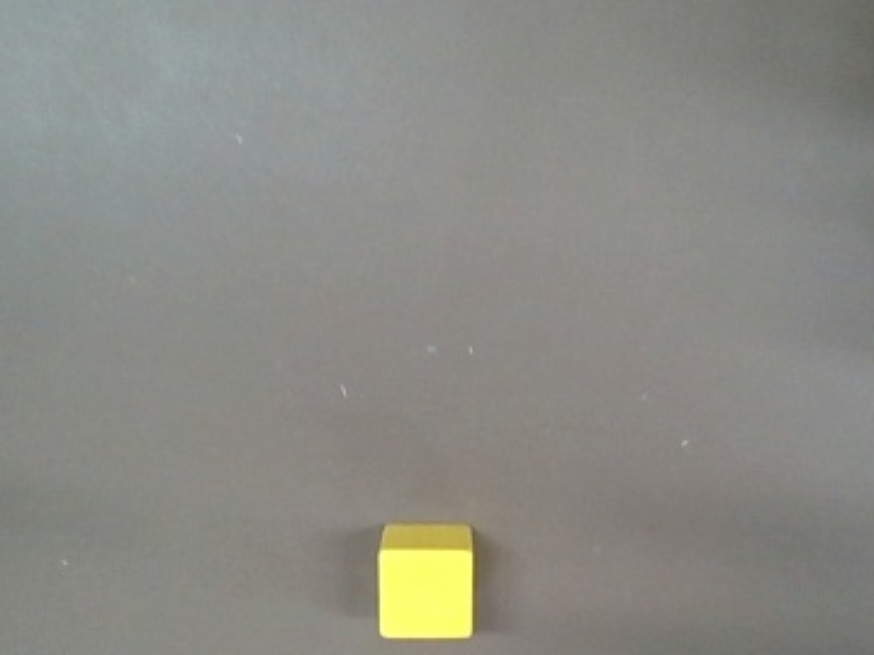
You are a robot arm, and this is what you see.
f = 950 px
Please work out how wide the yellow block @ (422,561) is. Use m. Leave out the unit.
0.049
